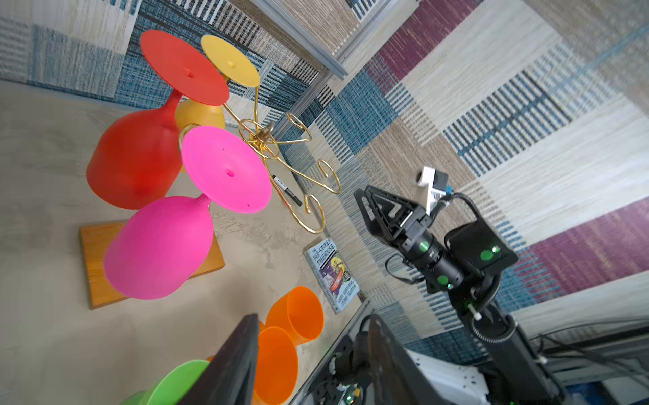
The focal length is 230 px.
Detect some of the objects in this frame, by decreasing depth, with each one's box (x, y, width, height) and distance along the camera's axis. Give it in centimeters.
book: [305, 238, 54, 75]; 72.1 cm
orange cup: [265, 286, 59, 60]; 43.7 cm
wooden board: [80, 221, 145, 88]; 35.9 cm

